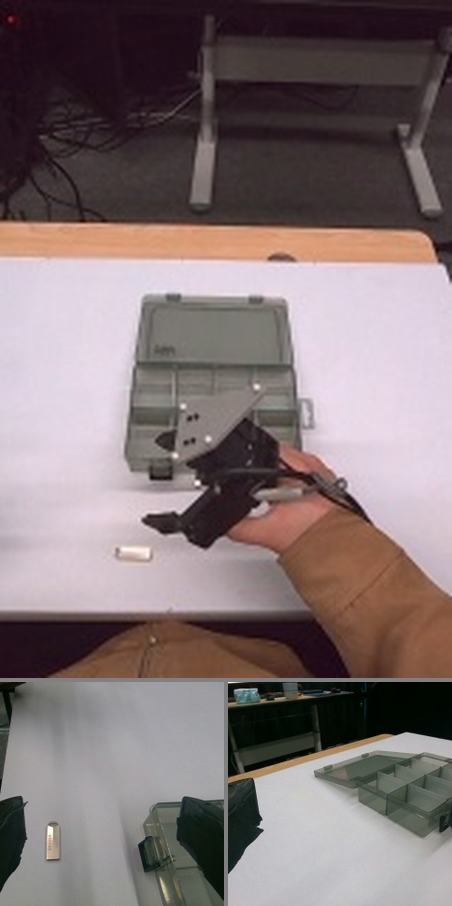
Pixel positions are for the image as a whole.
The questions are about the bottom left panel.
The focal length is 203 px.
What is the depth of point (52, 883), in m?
0.178
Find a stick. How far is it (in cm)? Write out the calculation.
Pixel: (53, 841)
Edges: (53, 821), (53, 859)
Size in pixels = 859 - 821 = 38 px
True size ≈ 3.8 cm
Distance = focal length * true size / size in pixels = 203 * 3.8 / 38 = 20.3 cm
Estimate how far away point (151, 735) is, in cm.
28.7
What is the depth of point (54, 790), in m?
0.227
